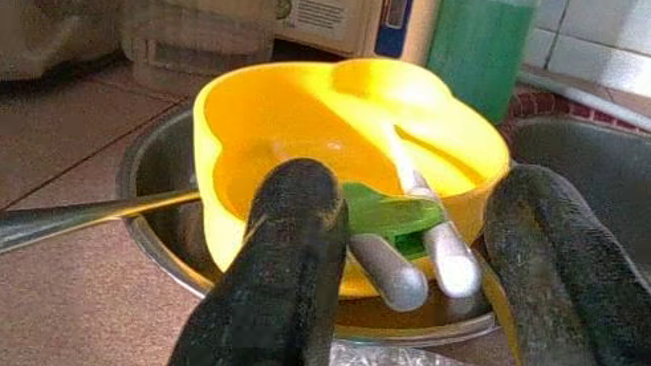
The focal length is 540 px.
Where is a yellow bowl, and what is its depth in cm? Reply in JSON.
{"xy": [267, 116], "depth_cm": 21.5}
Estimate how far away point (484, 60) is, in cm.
32.7
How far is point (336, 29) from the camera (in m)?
0.34
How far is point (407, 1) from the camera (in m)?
0.33
